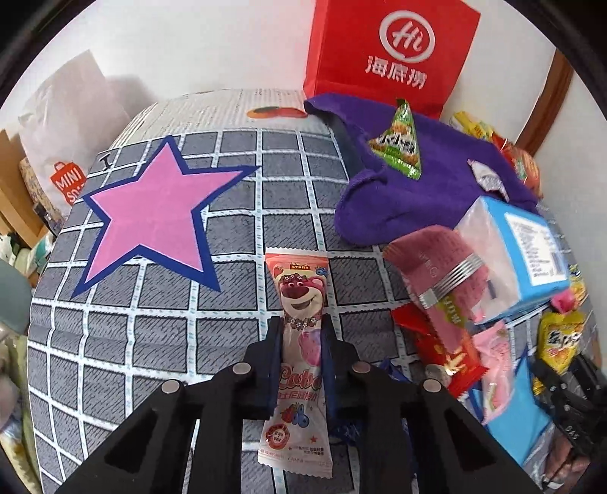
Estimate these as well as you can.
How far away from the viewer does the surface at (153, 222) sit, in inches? It's about 6.1 in away.
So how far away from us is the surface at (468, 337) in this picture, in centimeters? 11.7 cm from the camera.
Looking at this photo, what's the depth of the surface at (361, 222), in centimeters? I'd say 15.6 cm.
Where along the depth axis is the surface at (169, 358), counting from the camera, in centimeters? Its depth is about 10.9 cm.
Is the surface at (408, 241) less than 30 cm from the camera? Yep.
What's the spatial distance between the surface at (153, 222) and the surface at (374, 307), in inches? I get 6.8 in.
